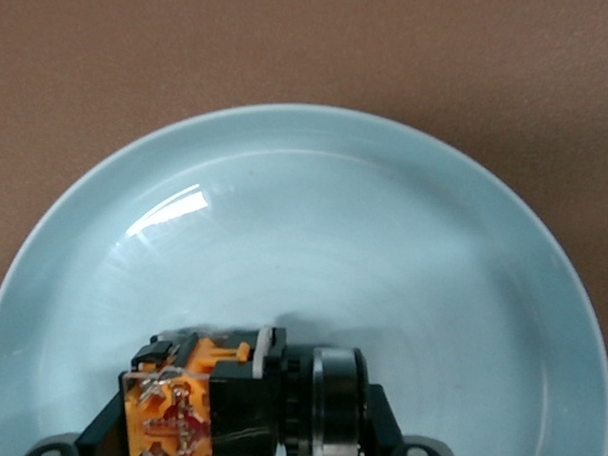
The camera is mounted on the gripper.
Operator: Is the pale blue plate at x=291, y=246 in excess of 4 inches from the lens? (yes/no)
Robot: Yes.
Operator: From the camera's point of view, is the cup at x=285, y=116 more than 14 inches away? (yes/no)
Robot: Not in view.
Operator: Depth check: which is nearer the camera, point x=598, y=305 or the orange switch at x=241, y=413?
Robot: The orange switch at x=241, y=413.
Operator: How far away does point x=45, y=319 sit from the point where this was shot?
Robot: 5.7 inches.
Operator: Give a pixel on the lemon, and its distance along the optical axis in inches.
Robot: Lemon not found.
